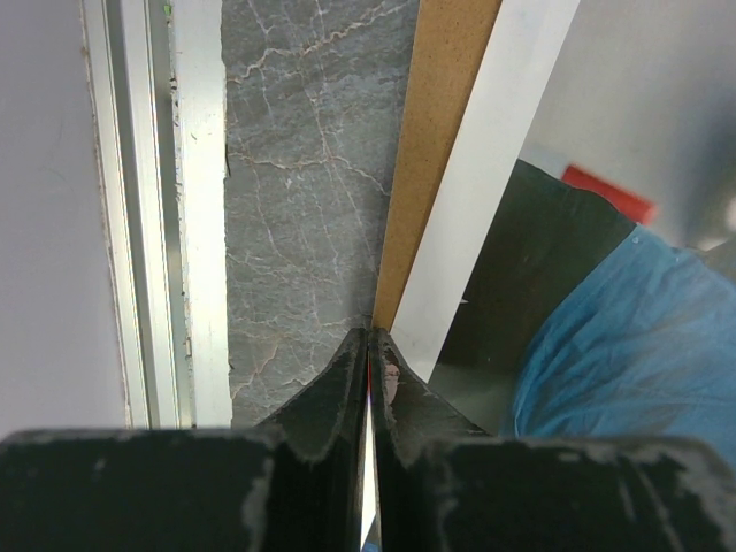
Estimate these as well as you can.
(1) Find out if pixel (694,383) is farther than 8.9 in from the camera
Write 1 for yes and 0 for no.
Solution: 0
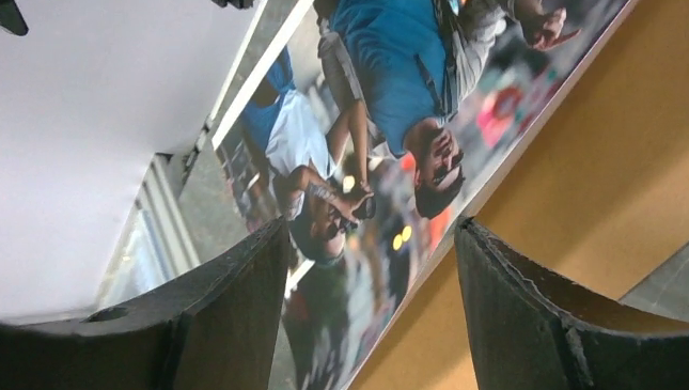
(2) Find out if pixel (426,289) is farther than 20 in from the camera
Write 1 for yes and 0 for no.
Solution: 0
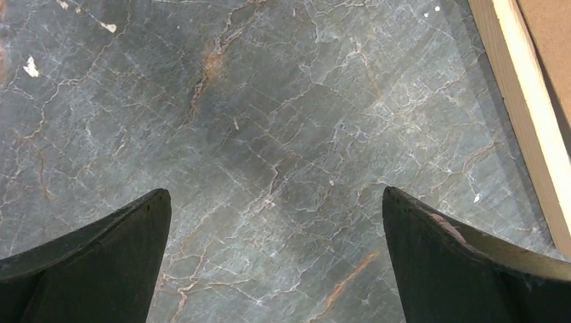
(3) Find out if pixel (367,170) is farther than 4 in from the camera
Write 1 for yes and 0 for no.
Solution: 1
